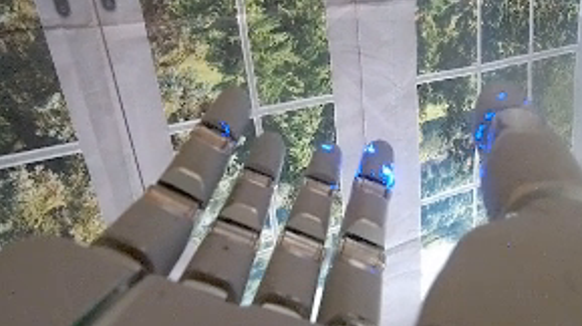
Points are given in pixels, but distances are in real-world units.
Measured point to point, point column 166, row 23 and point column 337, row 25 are 22.3 cm apart.
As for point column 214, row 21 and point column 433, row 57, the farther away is point column 433, row 57.
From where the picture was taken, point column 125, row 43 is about 55.4 cm away.
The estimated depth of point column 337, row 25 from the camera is 63.7 cm.
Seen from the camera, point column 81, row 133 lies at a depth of 56.3 cm.
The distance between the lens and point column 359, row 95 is 67.3 cm.
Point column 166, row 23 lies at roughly 56.4 cm from the camera.
